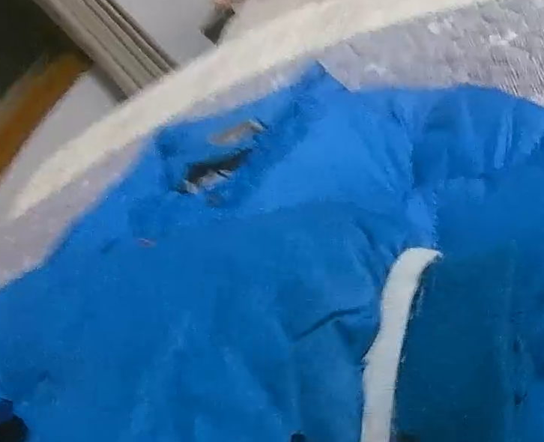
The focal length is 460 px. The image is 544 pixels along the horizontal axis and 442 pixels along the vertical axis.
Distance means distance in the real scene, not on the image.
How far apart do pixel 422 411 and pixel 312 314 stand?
0.04 meters

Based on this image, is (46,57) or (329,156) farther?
(46,57)

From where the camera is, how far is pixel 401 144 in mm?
203

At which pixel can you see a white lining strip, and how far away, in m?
[387,359], 0.111 m

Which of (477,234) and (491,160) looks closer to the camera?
(477,234)

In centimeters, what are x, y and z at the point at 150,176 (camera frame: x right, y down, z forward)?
(-9.7, -3.8, 36.2)

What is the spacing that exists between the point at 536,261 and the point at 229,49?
0.54 meters

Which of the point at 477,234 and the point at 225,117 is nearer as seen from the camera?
the point at 477,234

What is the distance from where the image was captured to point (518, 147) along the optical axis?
0.506 ft

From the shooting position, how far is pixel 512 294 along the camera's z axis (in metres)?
0.10

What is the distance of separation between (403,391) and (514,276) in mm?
40

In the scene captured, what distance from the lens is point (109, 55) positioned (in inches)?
75.47

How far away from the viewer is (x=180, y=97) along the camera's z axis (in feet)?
1.77

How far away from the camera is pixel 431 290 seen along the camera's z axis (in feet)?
0.38

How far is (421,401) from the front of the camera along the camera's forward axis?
0.10 metres

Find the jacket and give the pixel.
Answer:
(199, 344)

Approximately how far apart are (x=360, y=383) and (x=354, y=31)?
34.3 cm

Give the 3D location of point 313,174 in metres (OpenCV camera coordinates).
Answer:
(0.020, -0.023, 0.231)

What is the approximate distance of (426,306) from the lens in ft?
0.37
